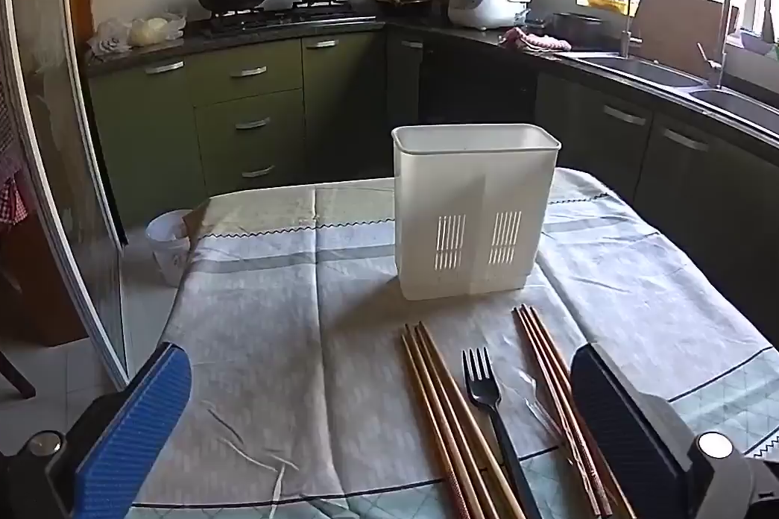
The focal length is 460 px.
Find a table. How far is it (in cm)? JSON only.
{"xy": [262, 300], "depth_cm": 45.0}
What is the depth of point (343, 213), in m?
0.59
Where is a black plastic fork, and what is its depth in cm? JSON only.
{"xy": [499, 434], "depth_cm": 30.8}
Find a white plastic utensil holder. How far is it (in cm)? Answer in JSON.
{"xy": [475, 208], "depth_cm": 39.8}
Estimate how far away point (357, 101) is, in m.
2.02
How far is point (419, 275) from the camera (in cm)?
43.2
